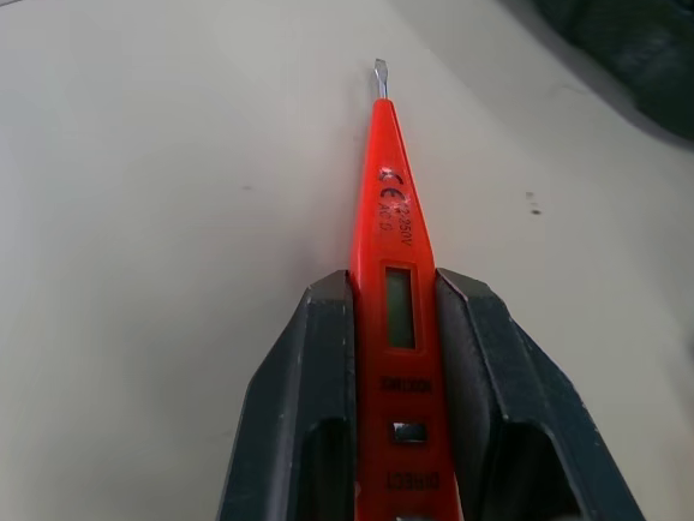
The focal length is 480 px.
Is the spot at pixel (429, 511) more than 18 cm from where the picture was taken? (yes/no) No
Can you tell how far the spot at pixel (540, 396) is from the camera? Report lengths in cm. Somewhere near 6.2 cm.
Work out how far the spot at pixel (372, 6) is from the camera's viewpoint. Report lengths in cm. I'd estimate 13.9 cm.
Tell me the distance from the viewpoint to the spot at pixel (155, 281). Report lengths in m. Its depth is about 0.100 m.
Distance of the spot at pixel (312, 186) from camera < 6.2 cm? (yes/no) No
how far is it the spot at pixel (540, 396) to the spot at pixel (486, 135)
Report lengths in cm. Roughly 7.9 cm in a straight line.
